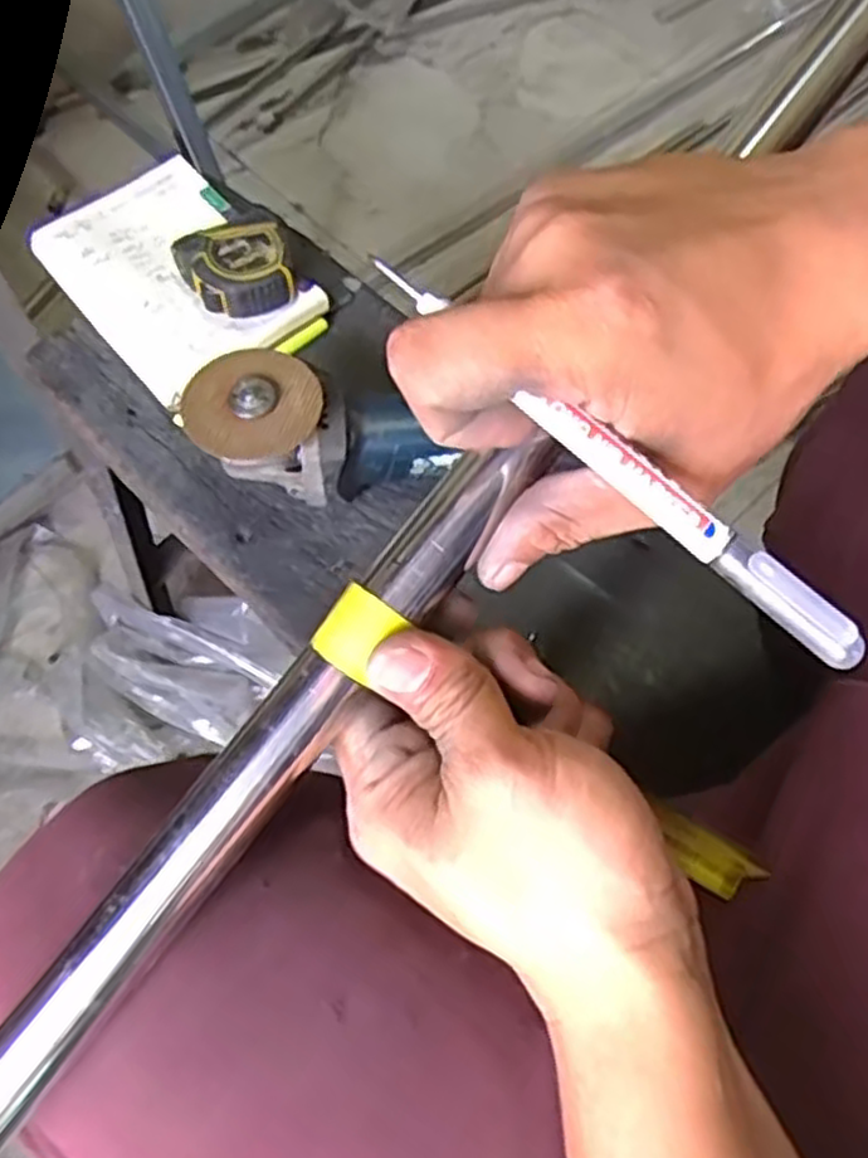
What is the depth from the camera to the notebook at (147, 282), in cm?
70.0
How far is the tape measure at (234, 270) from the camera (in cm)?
67.0
